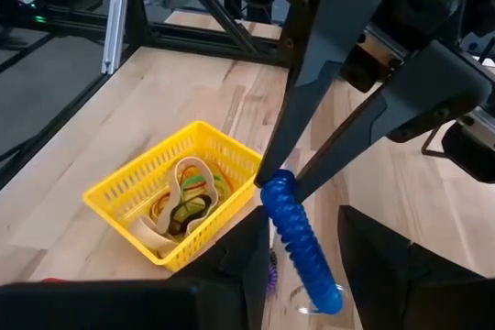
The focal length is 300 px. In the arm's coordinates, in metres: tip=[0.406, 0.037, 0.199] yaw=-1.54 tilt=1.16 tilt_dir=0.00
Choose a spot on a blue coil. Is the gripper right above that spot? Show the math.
Blue coil: pixel (286, 211)
Going straight down, the gripper lands at: (309, 215)
Gap right in the image: about -0.009 m
Gap up in the image: about -0.007 m
Image right, in the arm's axes = (cos(yaw), sin(yaw)) = (cos(-1.54), sin(-1.54)) = (0.031, -1.000)
Image up, in the arm's axes = (-sin(yaw), cos(yaw)) = (1.000, 0.031)
Move = gap right * image right + gap up * image up = -0.009 * (0.031, -1.000) + (-0.007) * (1.000, 0.031) = (-0.007, 0.009) m
New position = tip + move = (0.406, 0.037) + (-0.007, 0.009) = (0.399, 0.046) m
Distance to move = sqrt((-0.007)^2 + 0.009^2) = 0.011 m
Lined up (within 0.02 m)? 0.011 < 0.02, so yes
